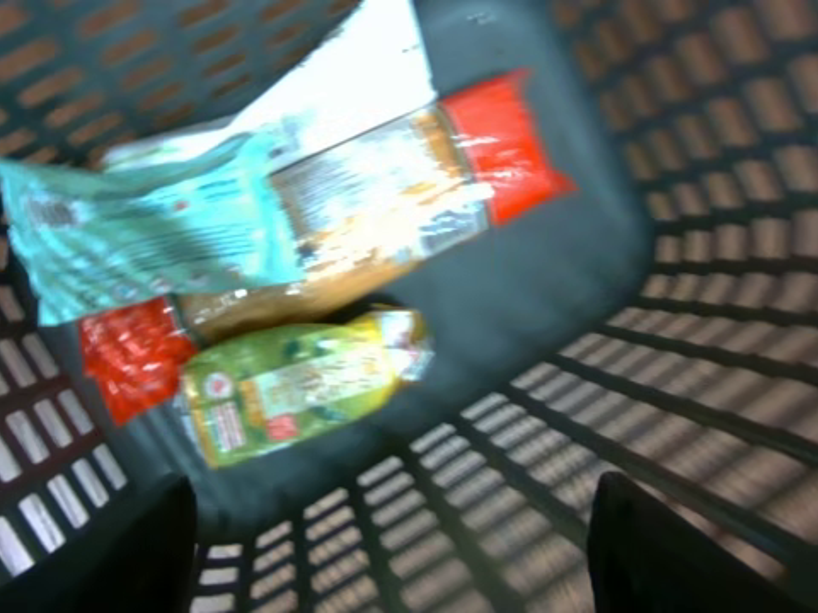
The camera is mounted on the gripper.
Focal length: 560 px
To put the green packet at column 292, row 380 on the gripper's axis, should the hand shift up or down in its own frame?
Move the gripper down.

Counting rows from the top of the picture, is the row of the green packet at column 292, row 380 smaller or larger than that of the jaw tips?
The row number is smaller for the green packet at column 292, row 380.

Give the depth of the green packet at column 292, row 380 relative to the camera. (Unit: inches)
The green packet at column 292, row 380 sits about 11.5 inches away.

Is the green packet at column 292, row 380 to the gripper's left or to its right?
Hmm, left.

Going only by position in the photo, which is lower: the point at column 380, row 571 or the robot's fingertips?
In the photo, the point at column 380, row 571 appears lower than the robot's fingertips.

